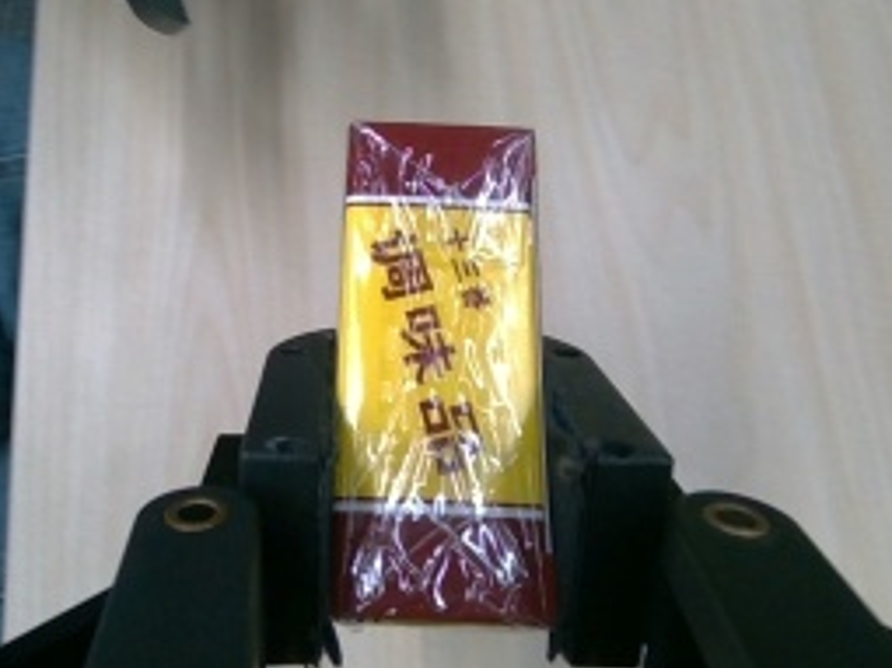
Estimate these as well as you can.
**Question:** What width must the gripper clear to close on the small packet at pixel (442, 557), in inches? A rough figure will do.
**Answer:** Looks like 1in.

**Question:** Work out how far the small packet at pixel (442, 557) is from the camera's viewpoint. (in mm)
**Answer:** About 84mm.

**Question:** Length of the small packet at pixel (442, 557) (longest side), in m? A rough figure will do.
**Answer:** Maybe 0.06m.

